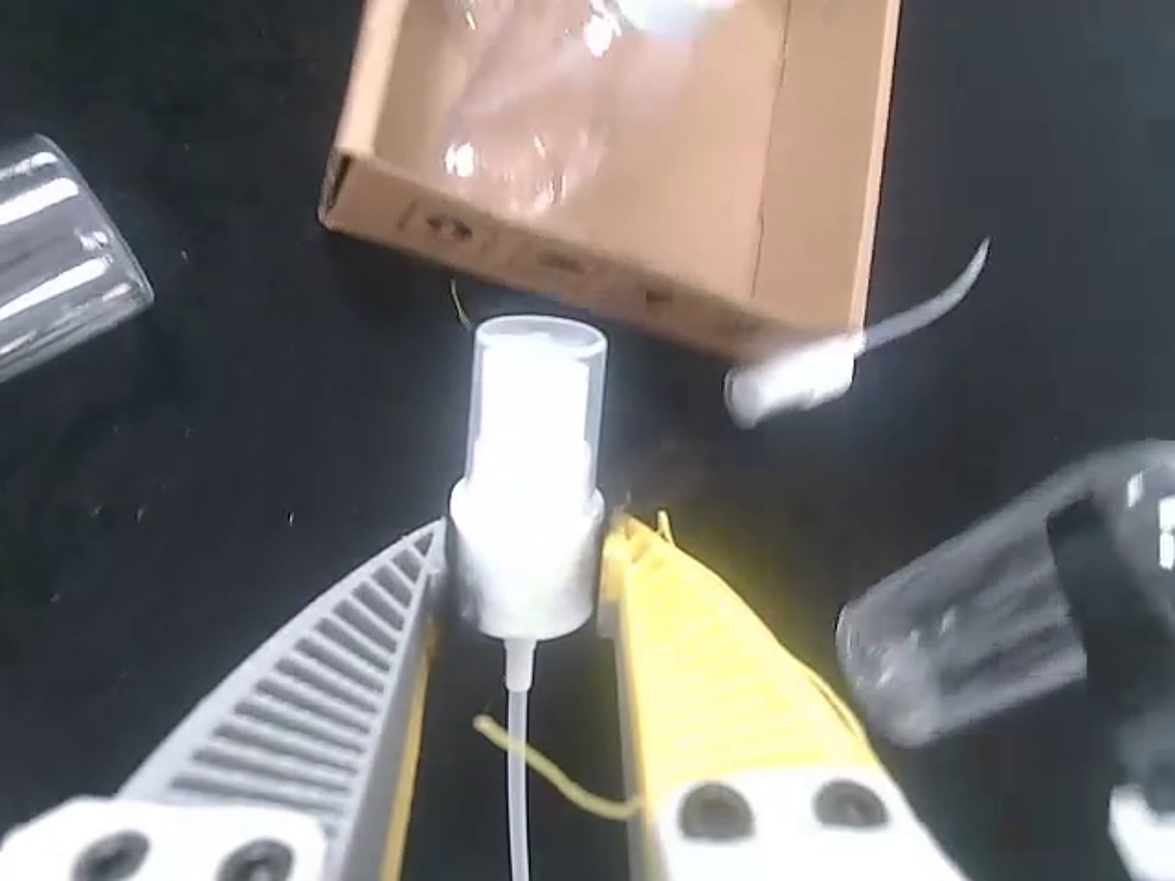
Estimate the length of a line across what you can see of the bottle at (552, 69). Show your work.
Physical span ≈ 5.7 cm
Edge pixels: (497, 35), (642, 125)
Span in the image = √((642 − 497)² + (125 − 35)²) = 171 px
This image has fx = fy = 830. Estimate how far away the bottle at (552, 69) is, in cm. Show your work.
Depth = focal length × physical span ÷ span in the image = 830 × 5.7 ÷ 171 = 27.7 cm
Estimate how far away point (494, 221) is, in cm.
21.6
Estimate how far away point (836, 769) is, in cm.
8.1
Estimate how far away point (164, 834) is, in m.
0.069
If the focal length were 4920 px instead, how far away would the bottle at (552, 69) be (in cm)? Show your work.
Depth = focal length × physical span ÷ span in the image = 4920 × 5.7 ÷ 171 = 164.0 cm
